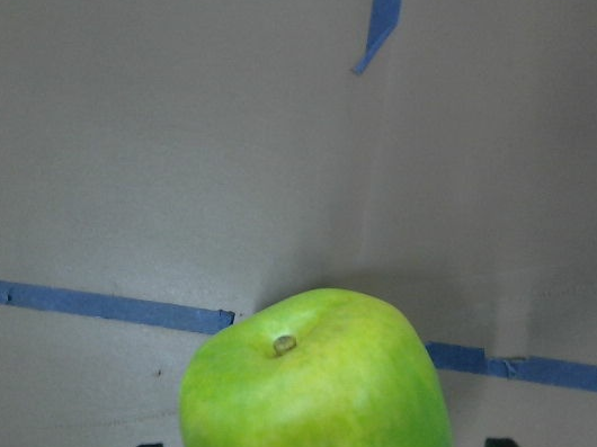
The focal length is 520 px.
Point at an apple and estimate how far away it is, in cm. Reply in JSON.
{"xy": [317, 428], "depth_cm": 12.6}
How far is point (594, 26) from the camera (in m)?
0.176
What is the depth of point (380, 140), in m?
0.189
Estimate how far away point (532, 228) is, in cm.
18.6
